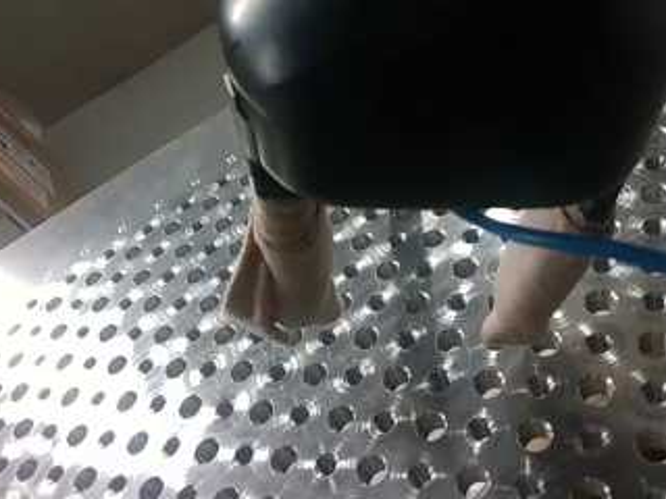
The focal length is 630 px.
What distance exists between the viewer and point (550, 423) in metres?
0.157

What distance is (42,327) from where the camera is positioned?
278 mm

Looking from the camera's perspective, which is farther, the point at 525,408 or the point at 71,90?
the point at 71,90

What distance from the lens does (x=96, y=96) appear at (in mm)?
2308

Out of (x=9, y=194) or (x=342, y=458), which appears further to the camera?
(x=9, y=194)

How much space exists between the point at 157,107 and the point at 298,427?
199.5 cm

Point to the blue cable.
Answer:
[652, 260]

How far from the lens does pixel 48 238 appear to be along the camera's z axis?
1.075ft

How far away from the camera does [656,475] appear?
0.456ft

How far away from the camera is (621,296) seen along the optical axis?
17.3 cm

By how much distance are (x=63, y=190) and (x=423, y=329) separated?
168.3 centimetres

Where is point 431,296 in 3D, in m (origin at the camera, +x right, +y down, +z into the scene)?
(0.032, 0.015, 0.202)

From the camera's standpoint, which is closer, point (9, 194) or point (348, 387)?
point (348, 387)

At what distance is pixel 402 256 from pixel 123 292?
12.4 centimetres

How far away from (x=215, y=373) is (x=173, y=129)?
5.791 ft

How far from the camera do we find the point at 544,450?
154mm

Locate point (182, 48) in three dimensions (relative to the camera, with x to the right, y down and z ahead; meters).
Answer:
(-0.527, -0.705, 2.303)

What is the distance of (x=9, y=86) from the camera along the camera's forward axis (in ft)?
7.140
